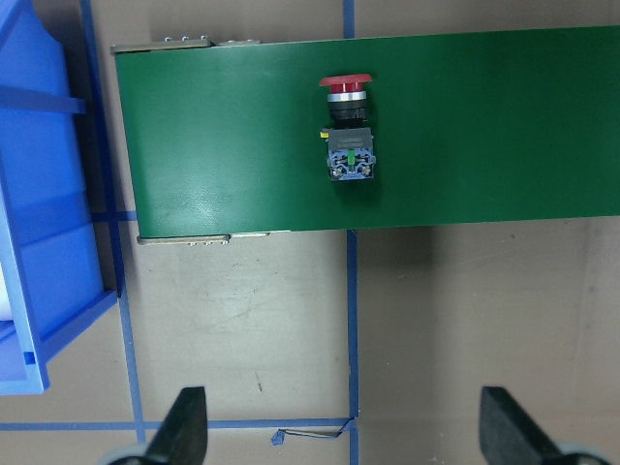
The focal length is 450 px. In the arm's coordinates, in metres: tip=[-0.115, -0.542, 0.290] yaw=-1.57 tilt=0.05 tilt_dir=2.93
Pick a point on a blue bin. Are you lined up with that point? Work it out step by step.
Blue bin: at (52, 294)
Spot straight below the gripper: (330, 242)
Gap right in the image ≈ -0.234 m
Gap up in the image ≈ -0.024 m
Image right, in the arm's axes = (cos(yaw), sin(yaw)) = (cos(-1.57), sin(-1.57)) = (0.001, -1.000)
Image up, in the arm's axes = (-sin(yaw), cos(yaw)) = (1.000, 0.001)
Move = gap right × image right + gap up × image up = -0.234 × (0.001, -1.000) + (-0.024) × (1.000, 0.001) = (-0.024, 0.234) m
Goal = tip + move = (-0.115, -0.542) + (-0.024, 0.234) = (-0.139, -0.308) m
Distance to move = √((-0.024)² + 0.234²) = 0.235 m
Lined up (within 0.02 m)? 0.235 ≥ 0.02, so no
